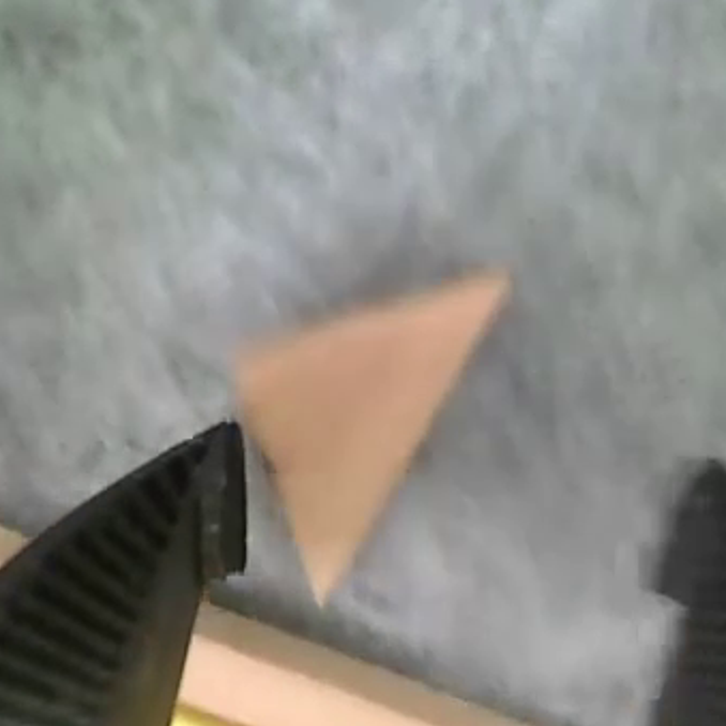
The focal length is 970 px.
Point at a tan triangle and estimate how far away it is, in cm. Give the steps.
Location: (341, 399)
Endpoints: (254, 347), (420, 442)
Apparent span = √((420 − 254)² + (442 − 347)²) = 191 px
True span ≈ 2.5 cm
Depth = focal length × true span ÷ apparent span = 970 × 2.5 ÷ 191 = 12.7 cm
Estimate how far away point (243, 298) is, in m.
0.13
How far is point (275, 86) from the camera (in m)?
0.12
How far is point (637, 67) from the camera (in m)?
0.12
